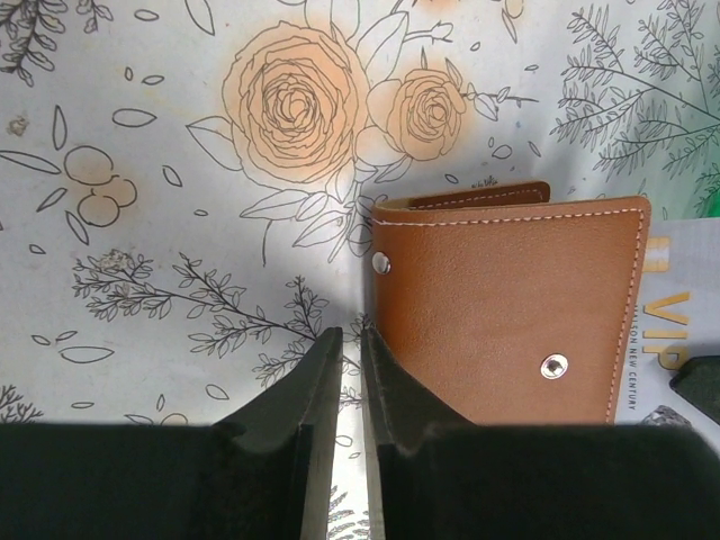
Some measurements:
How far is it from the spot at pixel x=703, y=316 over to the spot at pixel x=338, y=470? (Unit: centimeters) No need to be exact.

13 cm

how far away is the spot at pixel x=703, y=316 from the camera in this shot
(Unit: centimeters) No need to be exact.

15 cm

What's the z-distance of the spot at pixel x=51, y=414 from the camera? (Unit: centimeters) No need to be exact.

12 cm

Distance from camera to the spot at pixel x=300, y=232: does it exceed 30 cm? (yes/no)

No

